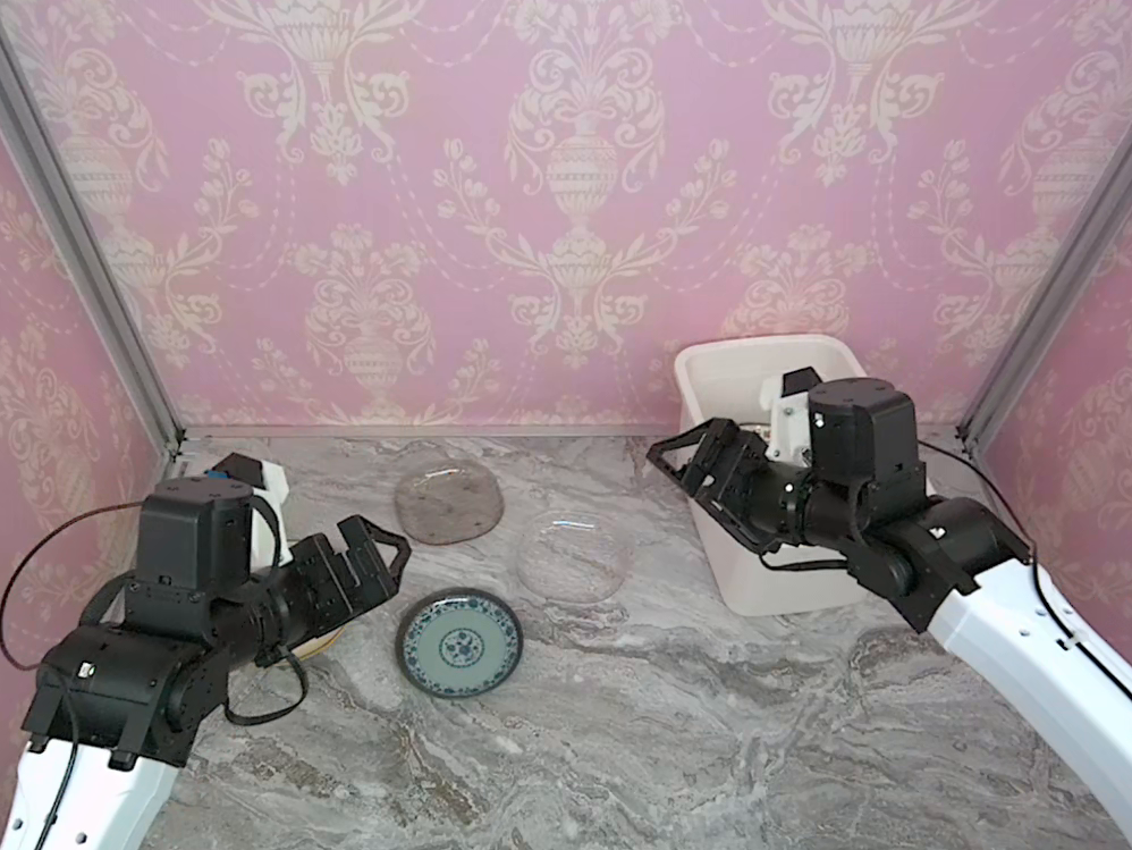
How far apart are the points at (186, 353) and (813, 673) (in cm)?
92.5
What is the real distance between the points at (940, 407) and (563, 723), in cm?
76.4
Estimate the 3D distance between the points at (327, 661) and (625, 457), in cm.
50.3
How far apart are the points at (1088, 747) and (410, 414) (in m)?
0.967
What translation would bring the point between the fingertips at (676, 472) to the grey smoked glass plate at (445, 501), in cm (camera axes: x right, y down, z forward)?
-24.9, 2.1, 39.4
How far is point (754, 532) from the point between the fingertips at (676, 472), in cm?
10.4
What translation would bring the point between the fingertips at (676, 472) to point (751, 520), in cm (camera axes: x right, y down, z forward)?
4.4, 4.2, -9.0
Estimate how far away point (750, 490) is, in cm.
66.6
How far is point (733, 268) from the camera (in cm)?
106.3
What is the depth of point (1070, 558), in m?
1.092
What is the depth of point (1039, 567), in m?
0.517
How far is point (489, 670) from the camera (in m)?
0.988
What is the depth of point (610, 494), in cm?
116.8
